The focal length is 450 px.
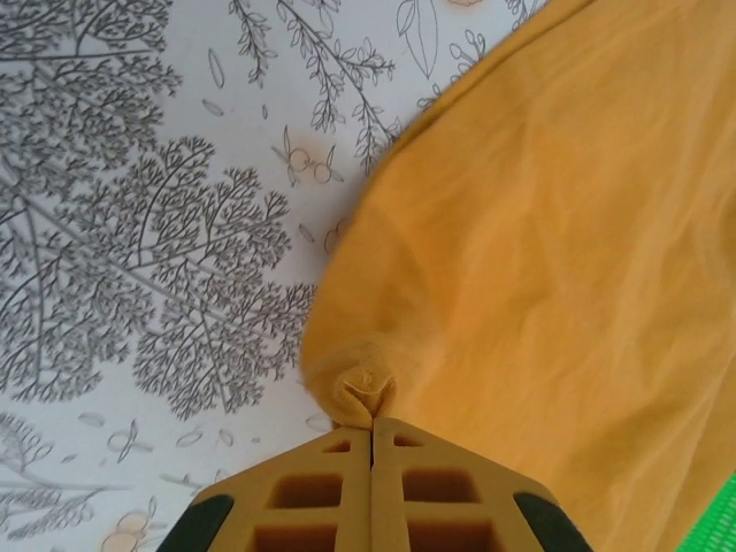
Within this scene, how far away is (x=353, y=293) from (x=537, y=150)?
102mm

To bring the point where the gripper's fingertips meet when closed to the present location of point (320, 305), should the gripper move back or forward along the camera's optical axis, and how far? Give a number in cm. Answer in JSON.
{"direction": "forward", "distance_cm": 5.7}

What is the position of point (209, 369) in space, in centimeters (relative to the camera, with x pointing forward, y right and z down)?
(13.9, -4.7, 2.9)

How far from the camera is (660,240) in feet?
0.861

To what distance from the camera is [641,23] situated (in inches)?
8.05

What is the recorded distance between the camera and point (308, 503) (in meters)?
0.073

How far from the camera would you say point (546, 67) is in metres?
0.182

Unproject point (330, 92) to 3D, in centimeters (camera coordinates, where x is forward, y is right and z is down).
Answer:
(13.6, -1.0, -5.5)

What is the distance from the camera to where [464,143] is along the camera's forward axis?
168 millimetres

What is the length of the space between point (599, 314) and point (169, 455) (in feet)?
0.724

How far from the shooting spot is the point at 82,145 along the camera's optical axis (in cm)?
10.4

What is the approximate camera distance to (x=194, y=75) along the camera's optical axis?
0.114m

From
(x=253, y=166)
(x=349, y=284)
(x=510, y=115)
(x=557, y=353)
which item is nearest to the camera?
(x=253, y=166)

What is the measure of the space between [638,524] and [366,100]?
0.376 meters

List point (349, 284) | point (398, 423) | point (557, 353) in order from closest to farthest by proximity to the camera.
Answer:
point (398, 423) < point (349, 284) < point (557, 353)

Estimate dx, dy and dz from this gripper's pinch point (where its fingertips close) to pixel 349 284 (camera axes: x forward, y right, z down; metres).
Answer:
(0.059, -0.007, -0.032)

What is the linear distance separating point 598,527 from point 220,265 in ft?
1.024

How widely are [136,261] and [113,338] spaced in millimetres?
22

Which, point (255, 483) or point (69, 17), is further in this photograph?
point (69, 17)

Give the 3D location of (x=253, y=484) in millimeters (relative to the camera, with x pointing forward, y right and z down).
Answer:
(67, -16, 31)

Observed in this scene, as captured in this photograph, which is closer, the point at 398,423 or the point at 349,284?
the point at 398,423

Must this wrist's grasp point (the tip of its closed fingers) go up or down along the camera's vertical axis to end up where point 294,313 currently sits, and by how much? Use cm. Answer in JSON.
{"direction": "up", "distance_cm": 2.2}

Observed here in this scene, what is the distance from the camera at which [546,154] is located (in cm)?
19.2

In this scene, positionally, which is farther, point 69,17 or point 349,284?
point 349,284

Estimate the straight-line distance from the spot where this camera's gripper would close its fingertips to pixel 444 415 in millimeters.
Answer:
117

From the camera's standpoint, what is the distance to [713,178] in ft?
0.913

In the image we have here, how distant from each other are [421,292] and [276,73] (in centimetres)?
9.0
